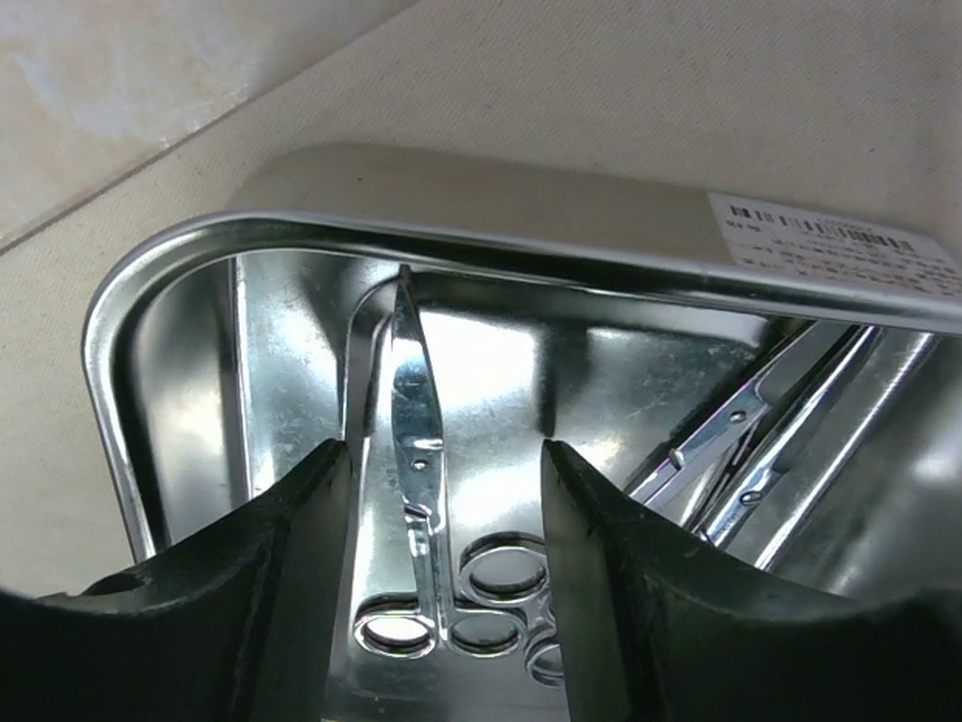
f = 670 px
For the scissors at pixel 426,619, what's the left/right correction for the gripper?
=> Maybe 0.5 cm left.
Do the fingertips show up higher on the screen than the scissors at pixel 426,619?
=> Yes.
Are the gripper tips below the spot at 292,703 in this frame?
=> No.
